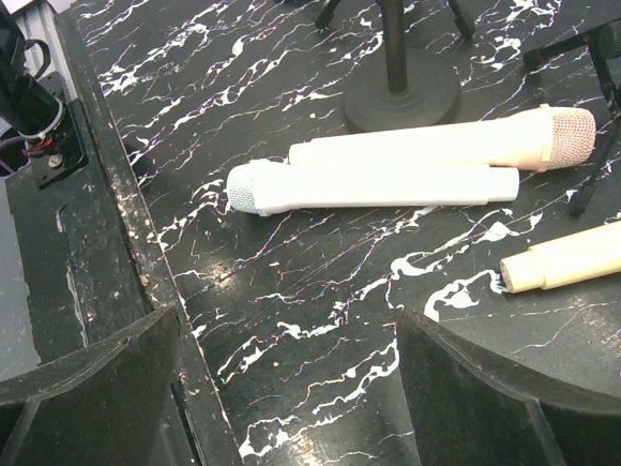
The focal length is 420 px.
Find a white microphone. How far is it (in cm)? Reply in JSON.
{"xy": [263, 188], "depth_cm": 35.1}
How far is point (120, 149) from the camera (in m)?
0.49
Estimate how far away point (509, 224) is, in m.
0.32
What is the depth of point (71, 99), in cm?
56.7
